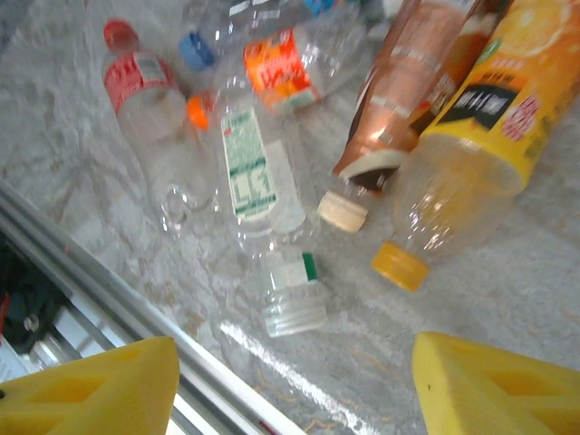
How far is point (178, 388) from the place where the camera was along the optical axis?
11.01 inches

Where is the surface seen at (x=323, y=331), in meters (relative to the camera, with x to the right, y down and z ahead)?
(0.023, 0.079, 0.247)

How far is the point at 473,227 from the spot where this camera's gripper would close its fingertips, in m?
0.145

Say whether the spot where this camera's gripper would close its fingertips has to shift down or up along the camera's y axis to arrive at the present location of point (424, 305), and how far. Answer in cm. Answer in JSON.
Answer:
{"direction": "down", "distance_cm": 2.1}

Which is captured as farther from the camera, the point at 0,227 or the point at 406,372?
the point at 0,227

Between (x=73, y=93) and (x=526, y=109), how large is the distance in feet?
1.510

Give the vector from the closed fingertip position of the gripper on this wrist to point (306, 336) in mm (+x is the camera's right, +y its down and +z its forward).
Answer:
(10, 49, 158)

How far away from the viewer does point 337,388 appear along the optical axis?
0.771ft

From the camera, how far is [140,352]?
0.261ft

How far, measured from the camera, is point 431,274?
22.9 centimetres

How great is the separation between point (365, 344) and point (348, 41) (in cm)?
21.0

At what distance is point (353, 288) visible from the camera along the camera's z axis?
246mm

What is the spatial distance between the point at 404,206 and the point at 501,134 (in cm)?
6.0

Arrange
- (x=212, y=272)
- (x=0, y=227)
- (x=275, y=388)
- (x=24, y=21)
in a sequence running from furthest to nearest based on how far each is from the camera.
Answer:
1. (x=24, y=21)
2. (x=0, y=227)
3. (x=212, y=272)
4. (x=275, y=388)

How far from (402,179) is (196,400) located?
224 mm

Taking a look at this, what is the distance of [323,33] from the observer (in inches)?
9.61

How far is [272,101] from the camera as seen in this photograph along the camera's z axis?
255 millimetres

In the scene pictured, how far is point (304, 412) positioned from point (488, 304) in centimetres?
14.0

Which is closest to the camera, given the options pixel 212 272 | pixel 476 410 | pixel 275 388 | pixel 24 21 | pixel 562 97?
pixel 476 410

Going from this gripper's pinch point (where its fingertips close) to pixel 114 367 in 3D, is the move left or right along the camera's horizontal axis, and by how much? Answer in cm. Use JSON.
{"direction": "left", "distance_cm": 3.8}

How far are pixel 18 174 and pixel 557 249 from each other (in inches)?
21.24

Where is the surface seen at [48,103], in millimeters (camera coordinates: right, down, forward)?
(-302, -142, 435)

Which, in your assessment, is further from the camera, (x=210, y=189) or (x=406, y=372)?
(x=210, y=189)

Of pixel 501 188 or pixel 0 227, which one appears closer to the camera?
pixel 501 188

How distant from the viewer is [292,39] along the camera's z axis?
0.243 metres

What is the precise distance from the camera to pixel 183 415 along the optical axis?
27.2 centimetres

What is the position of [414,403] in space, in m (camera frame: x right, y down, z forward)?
(0.076, 0.114, 0.216)
